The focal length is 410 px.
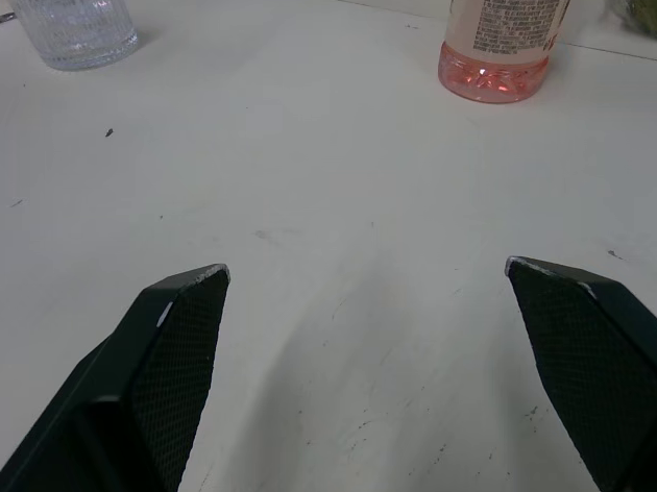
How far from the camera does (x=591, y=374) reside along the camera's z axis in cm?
7.1

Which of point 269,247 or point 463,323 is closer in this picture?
point 463,323

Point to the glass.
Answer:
[74, 28]

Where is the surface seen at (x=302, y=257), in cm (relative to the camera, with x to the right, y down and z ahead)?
(-1.0, 0.5, 17.0)

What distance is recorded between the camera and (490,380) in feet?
0.43

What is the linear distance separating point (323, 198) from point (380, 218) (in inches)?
1.12

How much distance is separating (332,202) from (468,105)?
0.379 feet

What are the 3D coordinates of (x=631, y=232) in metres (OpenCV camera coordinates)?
(0.128, -0.005, 0.170)

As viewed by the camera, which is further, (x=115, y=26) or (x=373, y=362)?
(x=115, y=26)

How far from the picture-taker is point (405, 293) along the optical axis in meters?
0.16

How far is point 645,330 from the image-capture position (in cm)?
6.3

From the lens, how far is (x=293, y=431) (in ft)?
0.42

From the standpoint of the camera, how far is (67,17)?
0.26 meters

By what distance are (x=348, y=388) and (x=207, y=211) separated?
10.4 cm

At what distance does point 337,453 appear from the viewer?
0.401 feet

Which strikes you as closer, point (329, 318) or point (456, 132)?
point (329, 318)

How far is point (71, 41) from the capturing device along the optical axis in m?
0.27

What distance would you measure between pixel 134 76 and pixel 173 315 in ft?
0.86

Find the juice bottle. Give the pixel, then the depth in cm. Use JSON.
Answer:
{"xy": [502, 44], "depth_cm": 21.3}
